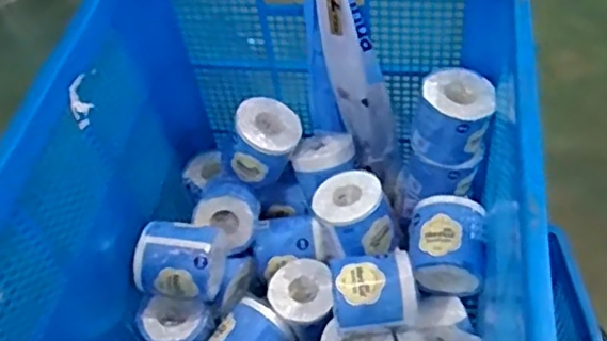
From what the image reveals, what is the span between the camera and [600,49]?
2074 mm

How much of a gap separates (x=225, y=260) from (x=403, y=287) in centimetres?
29.3

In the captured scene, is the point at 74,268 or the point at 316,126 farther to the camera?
the point at 316,126

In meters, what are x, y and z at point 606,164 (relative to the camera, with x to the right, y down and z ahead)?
(0.876, -0.017, 1.896)

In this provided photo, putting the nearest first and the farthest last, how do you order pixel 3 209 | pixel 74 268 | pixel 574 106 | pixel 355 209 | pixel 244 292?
pixel 3 209
pixel 74 268
pixel 355 209
pixel 244 292
pixel 574 106

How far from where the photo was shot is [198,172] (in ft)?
3.943

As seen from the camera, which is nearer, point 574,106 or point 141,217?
point 141,217

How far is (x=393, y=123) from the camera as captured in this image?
1.063 meters

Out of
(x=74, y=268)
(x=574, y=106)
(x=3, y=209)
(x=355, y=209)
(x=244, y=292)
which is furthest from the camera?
(x=574, y=106)

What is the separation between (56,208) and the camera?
0.808m

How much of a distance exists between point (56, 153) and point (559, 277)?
0.822 metres

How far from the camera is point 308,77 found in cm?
103.5

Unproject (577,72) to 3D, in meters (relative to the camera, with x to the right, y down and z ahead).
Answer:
(0.871, -0.310, 2.076)

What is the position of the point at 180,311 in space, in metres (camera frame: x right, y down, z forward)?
(-0.183, 0.211, 1.024)

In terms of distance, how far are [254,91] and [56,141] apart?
0.365 metres

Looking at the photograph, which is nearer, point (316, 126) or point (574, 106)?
point (316, 126)

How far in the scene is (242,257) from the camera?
3.524 ft

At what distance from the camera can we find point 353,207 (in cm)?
95.9

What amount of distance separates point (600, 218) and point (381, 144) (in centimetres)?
107.7

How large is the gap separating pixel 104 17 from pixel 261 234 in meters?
0.408

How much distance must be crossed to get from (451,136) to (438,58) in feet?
0.404

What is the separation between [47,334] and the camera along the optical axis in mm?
812

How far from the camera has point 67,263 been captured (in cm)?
84.8
